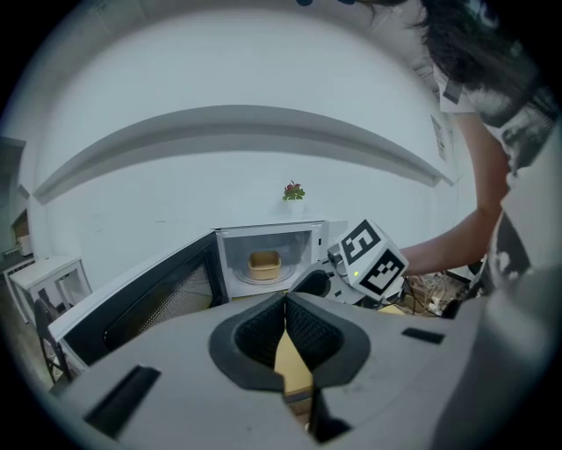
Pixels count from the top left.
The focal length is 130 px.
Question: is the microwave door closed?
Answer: No, it's open.

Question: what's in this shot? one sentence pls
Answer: A fisheye view past dark gripper fingers shows an open microwave with a tan container inside, a small potted plant behind it, and a person's arm beside a cube with black-and-white markers.

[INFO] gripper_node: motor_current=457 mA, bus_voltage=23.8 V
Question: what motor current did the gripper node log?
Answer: 457 mA

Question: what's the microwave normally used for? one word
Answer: Heating

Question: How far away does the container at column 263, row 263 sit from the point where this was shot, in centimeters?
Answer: 56.7 centimetres

